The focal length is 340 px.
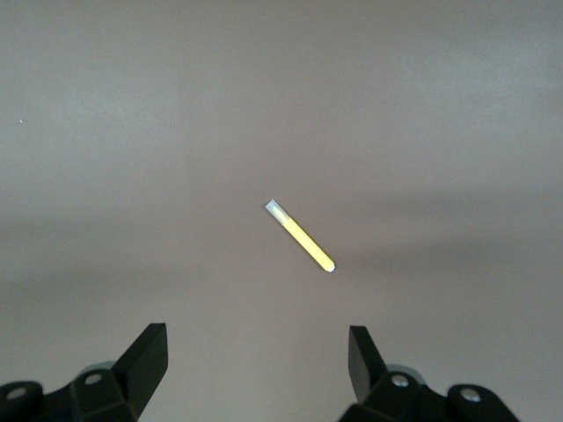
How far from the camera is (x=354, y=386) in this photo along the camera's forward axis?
0.459 feet

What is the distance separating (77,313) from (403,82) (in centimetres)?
57.3

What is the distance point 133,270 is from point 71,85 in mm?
264

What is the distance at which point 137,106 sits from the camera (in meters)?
0.450

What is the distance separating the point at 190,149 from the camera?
1.515 feet

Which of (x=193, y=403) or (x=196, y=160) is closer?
(x=196, y=160)

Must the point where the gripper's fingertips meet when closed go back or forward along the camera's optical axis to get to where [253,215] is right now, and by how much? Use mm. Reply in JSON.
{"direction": "forward", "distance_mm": 316}

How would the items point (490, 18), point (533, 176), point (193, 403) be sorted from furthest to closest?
point (193, 403) > point (533, 176) > point (490, 18)

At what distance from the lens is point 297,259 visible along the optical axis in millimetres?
493

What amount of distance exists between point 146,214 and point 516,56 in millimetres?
538

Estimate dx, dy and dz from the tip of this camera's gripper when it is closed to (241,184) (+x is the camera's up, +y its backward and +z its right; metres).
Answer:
(0.099, -0.308, -0.047)

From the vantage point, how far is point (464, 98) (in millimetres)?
448

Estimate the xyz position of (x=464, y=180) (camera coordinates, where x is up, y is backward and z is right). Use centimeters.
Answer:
(4.4, -46.9, 25.0)

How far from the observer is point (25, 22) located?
0.430 meters

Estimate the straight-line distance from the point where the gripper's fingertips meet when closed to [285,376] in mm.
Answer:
417

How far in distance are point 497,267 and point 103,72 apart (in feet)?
2.008

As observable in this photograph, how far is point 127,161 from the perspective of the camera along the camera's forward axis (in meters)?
0.465

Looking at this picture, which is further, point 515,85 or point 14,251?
point 14,251

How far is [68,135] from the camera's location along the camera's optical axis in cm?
45.8

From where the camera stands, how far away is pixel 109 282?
50.0 cm

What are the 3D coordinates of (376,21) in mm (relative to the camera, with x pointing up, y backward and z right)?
(243, -430, 118)

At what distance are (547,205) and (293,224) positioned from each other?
36.0 centimetres

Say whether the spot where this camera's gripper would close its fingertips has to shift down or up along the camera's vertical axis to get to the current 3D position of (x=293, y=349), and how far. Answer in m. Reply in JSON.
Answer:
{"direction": "down", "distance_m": 0.151}

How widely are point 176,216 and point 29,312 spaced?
27.6 cm

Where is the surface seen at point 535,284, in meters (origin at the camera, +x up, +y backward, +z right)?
(-0.107, -0.500, 0.373)

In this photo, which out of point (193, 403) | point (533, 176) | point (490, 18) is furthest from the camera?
point (193, 403)
